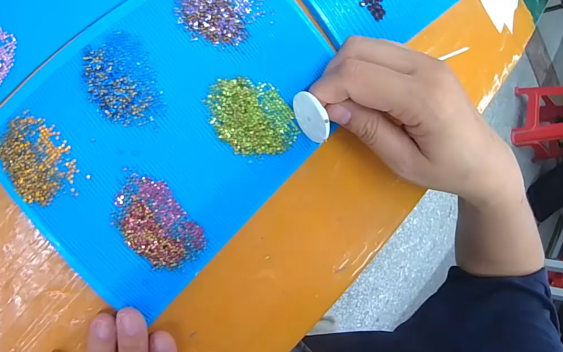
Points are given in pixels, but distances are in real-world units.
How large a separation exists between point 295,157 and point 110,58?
11.8cm

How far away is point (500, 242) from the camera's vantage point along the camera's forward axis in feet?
0.829

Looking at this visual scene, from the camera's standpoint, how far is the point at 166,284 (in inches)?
6.70

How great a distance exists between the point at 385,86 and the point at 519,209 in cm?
15.9

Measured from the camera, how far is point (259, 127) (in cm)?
19.1

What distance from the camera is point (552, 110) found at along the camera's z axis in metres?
1.585

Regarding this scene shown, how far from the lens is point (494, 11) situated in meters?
0.300

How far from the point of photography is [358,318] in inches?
45.77

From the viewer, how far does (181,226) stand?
175 millimetres

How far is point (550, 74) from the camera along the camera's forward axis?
6.174 feet

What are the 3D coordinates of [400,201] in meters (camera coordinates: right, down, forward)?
(0.086, 0.019, 0.240)

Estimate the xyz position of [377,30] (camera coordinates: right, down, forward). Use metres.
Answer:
(0.067, -0.105, 0.227)

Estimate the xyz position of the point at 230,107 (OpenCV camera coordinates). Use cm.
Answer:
(-2.8, -3.7, 18.5)

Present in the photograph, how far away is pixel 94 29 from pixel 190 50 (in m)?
0.056

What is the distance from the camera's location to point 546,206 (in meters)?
1.638

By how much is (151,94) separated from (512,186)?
234mm
